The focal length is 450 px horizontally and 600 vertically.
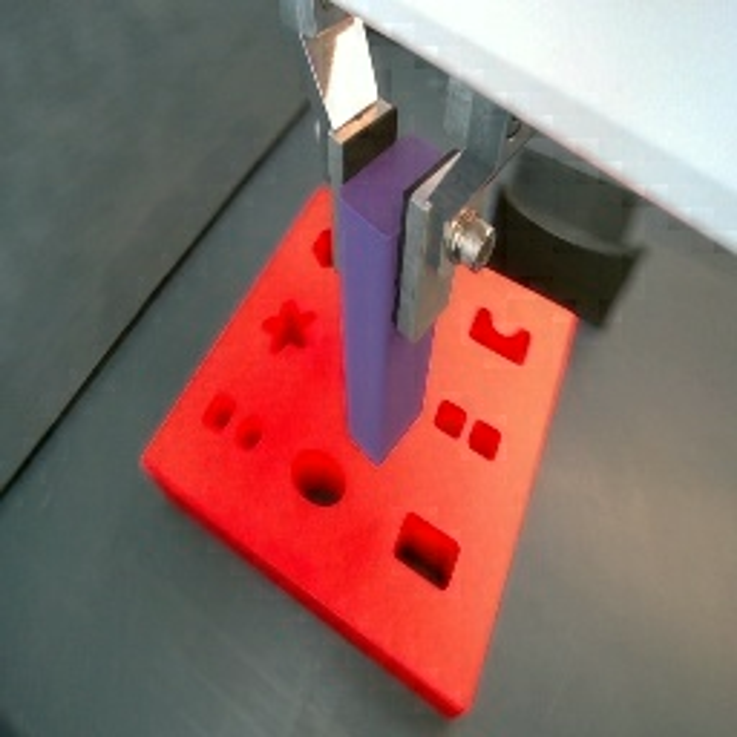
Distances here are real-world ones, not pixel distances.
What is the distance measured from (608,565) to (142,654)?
317mm

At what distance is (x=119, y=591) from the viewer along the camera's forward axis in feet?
1.003

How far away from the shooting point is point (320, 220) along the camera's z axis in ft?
1.253

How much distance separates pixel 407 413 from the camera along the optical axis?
19.3 centimetres

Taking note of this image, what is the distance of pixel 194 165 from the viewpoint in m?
0.435

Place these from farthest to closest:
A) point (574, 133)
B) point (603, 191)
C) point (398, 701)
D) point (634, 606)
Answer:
point (603, 191)
point (634, 606)
point (398, 701)
point (574, 133)

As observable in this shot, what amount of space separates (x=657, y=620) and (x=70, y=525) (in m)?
0.411

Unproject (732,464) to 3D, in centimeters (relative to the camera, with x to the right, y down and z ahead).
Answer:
(28.5, 5.4, 34.2)

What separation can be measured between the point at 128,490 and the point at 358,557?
186 millimetres

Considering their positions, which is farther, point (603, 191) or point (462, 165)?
point (603, 191)

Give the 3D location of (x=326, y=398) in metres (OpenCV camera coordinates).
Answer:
(-0.023, 0.014, 0.310)

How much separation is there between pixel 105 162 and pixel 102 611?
10.69 inches

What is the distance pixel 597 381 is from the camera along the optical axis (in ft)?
1.225

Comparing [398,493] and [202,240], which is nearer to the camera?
[398,493]

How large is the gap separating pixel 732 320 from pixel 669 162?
444 mm

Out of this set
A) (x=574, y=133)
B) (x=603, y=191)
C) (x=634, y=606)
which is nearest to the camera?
(x=574, y=133)

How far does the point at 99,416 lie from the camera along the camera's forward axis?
1.187 ft

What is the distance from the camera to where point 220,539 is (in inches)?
12.56

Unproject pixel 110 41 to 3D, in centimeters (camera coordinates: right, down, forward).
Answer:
(-21.7, -21.6, 38.9)

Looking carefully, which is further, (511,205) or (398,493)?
(511,205)

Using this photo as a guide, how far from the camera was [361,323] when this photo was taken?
5.86 inches

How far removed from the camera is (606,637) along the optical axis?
0.293 metres

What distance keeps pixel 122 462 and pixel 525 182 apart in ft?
1.353
